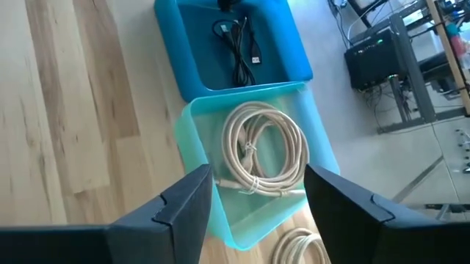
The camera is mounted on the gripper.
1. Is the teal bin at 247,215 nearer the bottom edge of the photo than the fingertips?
yes
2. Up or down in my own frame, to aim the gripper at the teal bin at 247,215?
down
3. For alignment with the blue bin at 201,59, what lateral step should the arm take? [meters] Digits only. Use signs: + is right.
-0.074
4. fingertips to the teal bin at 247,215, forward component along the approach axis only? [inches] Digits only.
7.8
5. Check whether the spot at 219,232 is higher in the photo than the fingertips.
no
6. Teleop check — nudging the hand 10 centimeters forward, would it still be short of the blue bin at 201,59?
yes
